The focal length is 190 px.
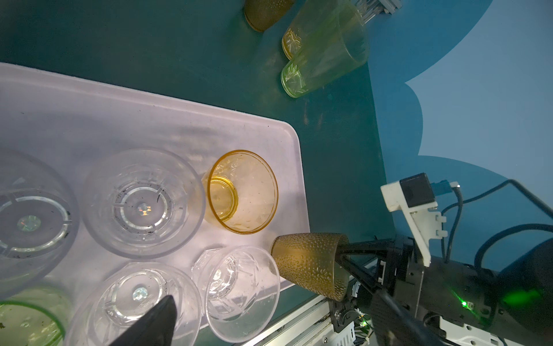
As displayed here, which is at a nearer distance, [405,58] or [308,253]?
[308,253]

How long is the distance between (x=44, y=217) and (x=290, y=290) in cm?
31.6

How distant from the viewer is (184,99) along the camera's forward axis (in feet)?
0.856

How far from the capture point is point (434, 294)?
203 mm

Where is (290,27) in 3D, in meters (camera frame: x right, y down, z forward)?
(0.034, -0.292, 0.370)

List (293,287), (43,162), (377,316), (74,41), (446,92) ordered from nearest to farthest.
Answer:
(377,316) < (43,162) < (74,41) < (293,287) < (446,92)

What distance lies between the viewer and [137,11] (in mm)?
239

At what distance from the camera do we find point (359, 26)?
300 millimetres

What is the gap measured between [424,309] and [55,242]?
1.228ft

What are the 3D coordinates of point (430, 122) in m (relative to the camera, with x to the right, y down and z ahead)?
(0.444, -0.179, 0.544)

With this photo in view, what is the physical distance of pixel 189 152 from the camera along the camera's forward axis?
0.837ft

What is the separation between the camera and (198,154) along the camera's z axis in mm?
262

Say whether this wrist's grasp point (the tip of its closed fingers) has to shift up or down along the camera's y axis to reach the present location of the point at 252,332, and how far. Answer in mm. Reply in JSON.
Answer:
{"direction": "down", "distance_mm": 82}

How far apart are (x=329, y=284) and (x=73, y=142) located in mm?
307

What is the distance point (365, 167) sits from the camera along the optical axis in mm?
537

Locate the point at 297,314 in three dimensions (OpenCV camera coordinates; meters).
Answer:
(0.044, 0.203, 0.342)

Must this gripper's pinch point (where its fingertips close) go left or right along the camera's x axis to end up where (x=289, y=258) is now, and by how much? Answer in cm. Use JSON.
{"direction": "right", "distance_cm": 2.4}

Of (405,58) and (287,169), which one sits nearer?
(287,169)

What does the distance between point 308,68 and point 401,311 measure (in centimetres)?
34.6

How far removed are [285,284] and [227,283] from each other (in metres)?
0.107

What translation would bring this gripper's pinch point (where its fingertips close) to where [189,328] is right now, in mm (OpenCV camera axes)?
(-68, 56, 67)

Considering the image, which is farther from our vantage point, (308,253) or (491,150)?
(491,150)

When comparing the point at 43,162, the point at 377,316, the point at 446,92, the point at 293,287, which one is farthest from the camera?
the point at 446,92

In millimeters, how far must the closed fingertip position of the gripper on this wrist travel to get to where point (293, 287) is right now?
271

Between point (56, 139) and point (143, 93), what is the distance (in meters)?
0.092

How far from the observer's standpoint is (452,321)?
198 millimetres

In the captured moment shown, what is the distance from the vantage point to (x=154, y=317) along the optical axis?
0.251 ft
